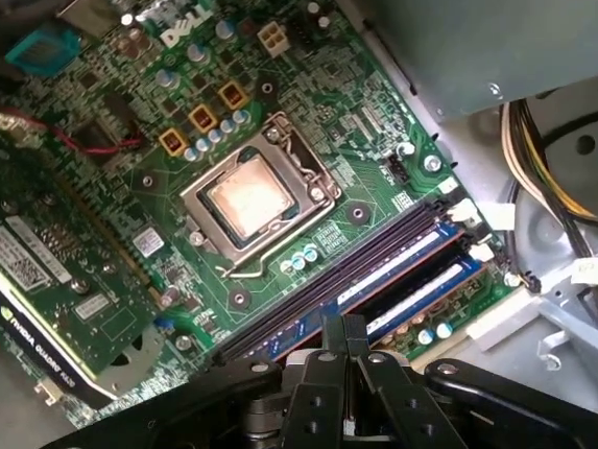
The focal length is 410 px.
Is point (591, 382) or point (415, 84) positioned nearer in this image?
point (415, 84)

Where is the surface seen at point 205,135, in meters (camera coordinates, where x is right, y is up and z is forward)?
(-0.046, 0.044, 0.202)

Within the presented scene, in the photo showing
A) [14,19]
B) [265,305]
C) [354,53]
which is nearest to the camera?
[14,19]

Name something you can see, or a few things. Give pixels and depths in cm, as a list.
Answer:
- graphics card (49,280): 15.6 cm
- dark slot rails (320,290): 20.6 cm

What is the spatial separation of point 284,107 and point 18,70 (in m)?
0.124

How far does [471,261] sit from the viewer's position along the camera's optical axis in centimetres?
18.3

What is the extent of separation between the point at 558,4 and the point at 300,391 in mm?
101

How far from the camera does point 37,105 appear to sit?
0.204m

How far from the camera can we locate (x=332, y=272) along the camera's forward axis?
0.204 metres

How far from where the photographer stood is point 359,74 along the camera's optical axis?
19.5cm

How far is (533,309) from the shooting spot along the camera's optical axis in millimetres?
214

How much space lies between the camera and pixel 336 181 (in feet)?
0.668

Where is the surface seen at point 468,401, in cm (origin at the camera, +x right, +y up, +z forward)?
(4.3, -4.4, 10.2)

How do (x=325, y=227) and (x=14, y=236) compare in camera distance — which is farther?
(x=325, y=227)

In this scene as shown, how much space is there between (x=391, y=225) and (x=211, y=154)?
9.5 centimetres

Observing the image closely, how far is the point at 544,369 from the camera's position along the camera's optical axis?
0.231 m

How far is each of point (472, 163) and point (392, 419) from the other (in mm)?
159

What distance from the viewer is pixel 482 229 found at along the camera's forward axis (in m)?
0.185
